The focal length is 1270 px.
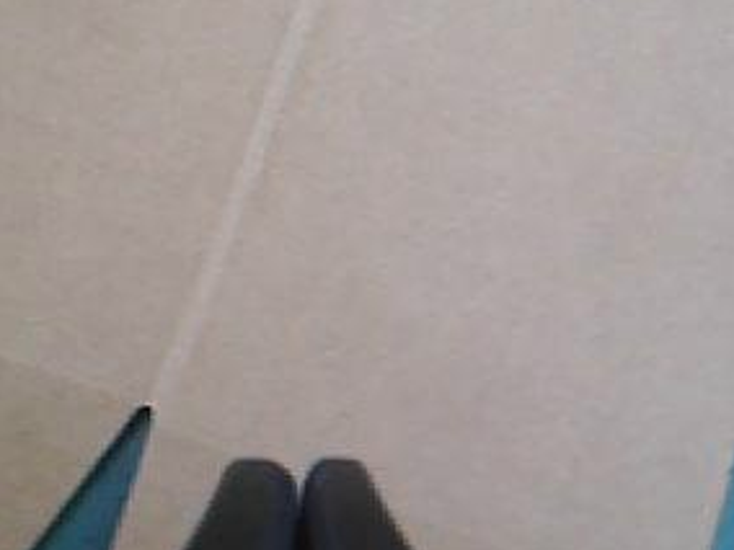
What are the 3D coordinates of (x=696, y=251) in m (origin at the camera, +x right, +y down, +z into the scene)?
(0.060, -0.004, 0.239)

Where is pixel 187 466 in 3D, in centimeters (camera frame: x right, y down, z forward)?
(-3.2, 3.4, 22.8)

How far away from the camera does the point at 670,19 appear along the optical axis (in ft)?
0.804

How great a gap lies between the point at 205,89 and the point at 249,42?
1.2cm

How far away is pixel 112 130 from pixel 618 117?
9.5 cm

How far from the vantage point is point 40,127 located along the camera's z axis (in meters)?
0.236

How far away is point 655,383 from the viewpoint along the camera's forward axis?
235mm

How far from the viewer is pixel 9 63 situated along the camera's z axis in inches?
9.33

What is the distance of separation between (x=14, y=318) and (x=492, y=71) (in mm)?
100

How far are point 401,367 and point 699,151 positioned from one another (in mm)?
69

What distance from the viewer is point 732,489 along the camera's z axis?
0.234 m

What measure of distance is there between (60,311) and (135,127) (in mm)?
37

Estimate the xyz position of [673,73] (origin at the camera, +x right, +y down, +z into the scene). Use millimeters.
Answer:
(57, -38, 244)

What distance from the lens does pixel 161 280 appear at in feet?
0.763

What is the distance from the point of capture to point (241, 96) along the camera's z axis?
0.239 m

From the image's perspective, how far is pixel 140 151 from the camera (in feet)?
0.774

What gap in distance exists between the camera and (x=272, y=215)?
23.6cm
